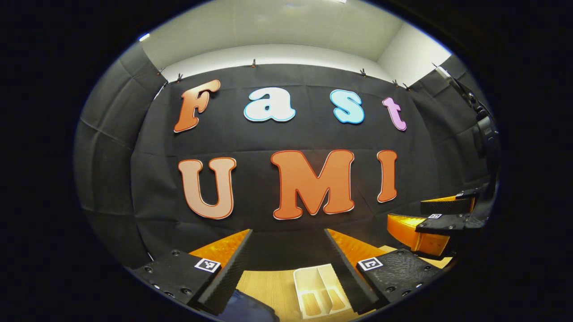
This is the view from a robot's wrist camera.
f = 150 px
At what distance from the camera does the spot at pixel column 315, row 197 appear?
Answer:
568 millimetres
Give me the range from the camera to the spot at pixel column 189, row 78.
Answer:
662 millimetres
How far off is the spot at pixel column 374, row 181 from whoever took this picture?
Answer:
613 millimetres
